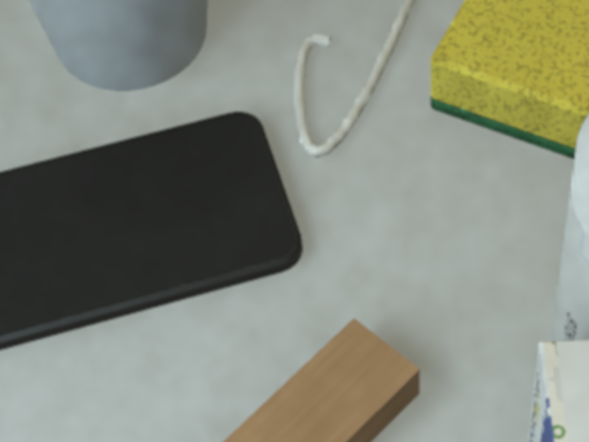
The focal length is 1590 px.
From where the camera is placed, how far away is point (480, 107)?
591mm

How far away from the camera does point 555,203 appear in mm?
579

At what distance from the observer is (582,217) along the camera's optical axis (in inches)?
17.43

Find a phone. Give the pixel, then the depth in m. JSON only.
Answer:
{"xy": [76, 241], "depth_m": 0.574}

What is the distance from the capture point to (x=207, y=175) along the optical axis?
58.7 centimetres

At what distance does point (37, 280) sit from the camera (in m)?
0.56

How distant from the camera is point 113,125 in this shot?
2.012 ft

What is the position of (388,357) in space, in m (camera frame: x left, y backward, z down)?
(-0.031, -0.528, 0.045)

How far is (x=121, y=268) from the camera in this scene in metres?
0.57

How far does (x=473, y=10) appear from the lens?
1.953ft

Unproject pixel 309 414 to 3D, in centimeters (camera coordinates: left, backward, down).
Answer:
(-0.5, -51.8, 6.3)

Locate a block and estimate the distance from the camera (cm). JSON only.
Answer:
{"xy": [299, 441], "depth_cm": 51.3}
